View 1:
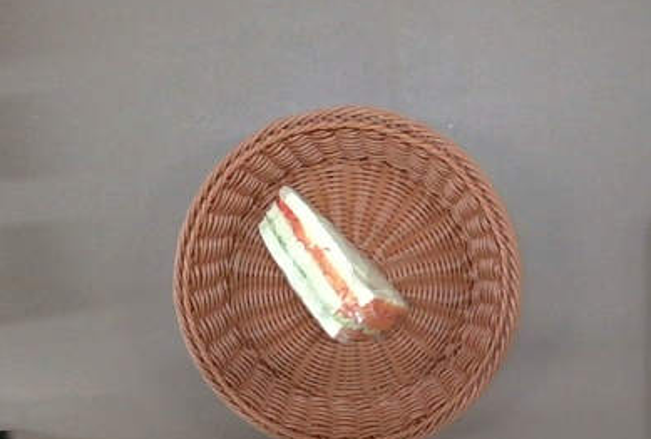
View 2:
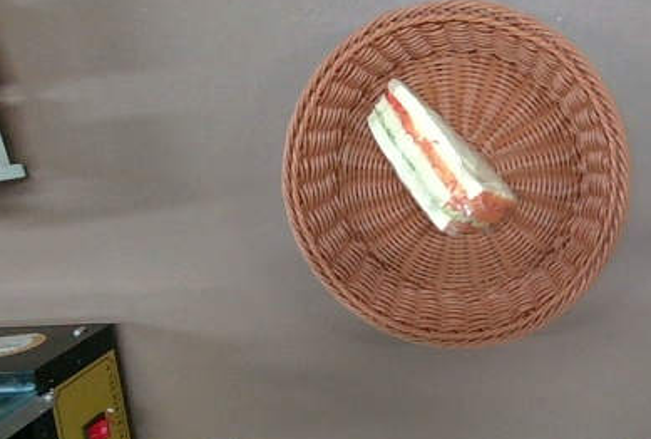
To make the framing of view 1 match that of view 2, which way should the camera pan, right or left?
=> Left.
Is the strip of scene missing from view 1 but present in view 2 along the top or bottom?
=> Bottom.
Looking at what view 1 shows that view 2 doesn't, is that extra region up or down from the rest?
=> Up.
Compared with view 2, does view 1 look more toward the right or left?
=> Right.
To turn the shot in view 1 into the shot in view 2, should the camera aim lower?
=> Yes.
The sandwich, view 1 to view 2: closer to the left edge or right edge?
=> Right edge.
